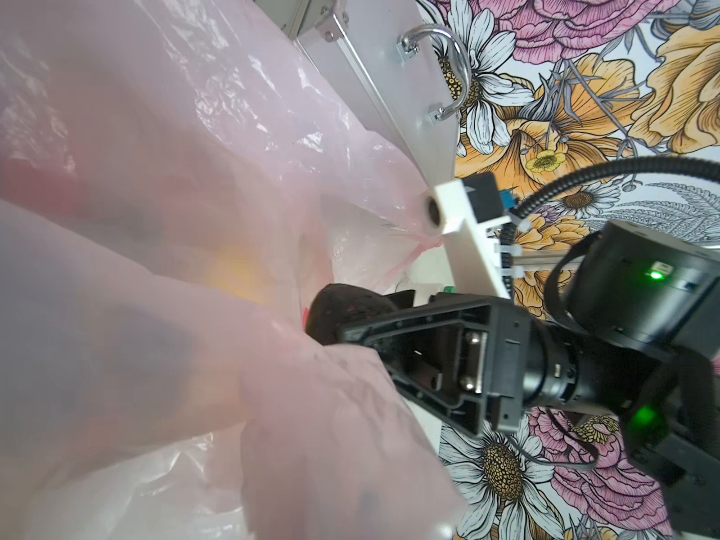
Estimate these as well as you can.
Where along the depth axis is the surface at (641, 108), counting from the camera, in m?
Somewhere near 0.53m.
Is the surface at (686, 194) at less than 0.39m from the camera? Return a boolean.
false
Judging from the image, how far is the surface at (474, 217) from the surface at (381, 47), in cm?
Best guess: 16cm.
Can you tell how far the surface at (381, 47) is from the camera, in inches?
10in.
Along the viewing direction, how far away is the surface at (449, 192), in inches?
I'd say 8in.
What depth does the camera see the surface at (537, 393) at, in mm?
It's 172mm away.
